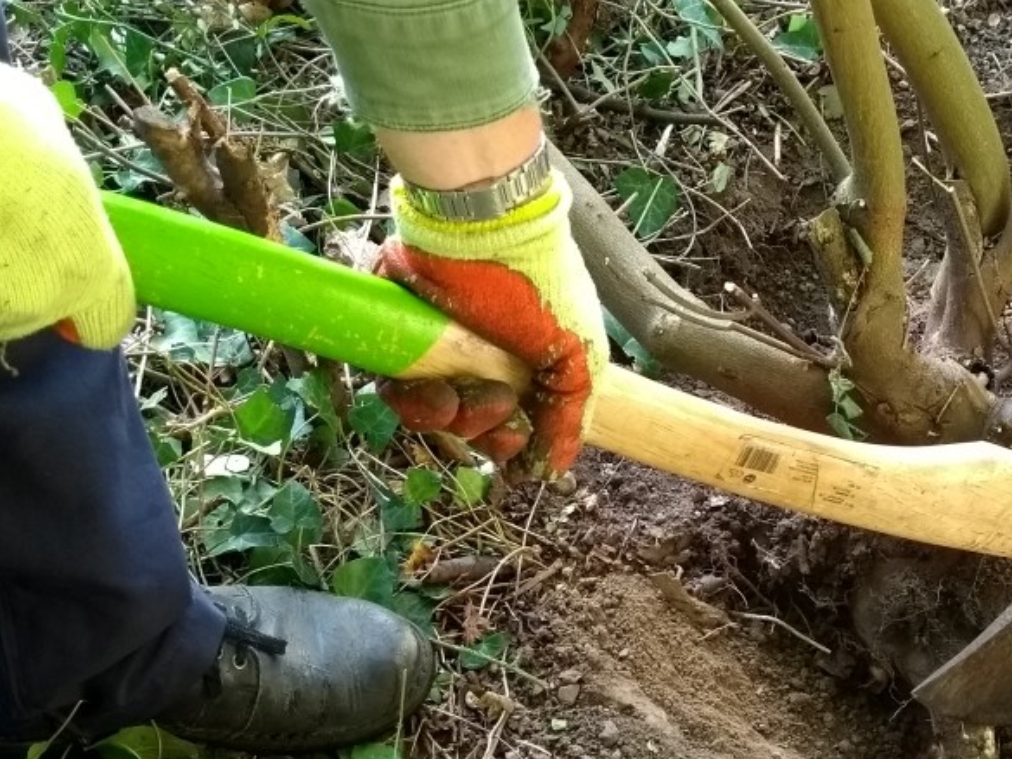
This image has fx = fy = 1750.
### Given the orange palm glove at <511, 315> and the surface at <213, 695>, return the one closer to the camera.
the orange palm glove at <511, 315>

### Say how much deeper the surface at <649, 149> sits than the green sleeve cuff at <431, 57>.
around 635 millimeters

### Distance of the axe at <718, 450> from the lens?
around 977 millimeters

